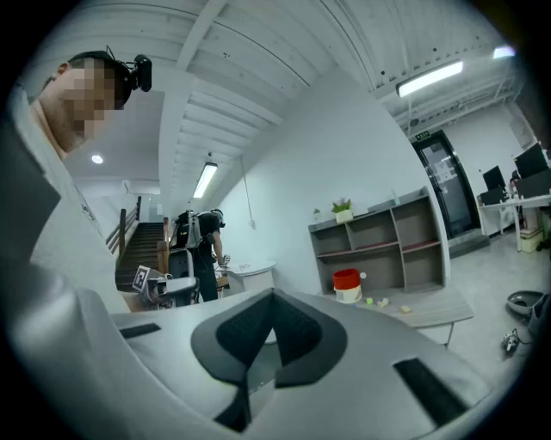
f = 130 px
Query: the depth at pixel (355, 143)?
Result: Looking through the camera, pixel (355, 143) is about 85.0 cm away.
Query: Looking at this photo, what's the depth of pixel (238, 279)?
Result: From where the picture was taken, pixel (238, 279) is about 119.6 cm away.
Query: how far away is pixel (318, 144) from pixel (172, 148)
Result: The 3D distance between pixel (172, 148) and pixel (318, 144) comes to 181.7 cm.
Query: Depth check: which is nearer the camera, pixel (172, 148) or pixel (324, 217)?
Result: The nearer to the camera, of pixel (172, 148) and pixel (324, 217), is pixel (324, 217).
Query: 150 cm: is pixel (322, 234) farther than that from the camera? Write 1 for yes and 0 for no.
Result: 0
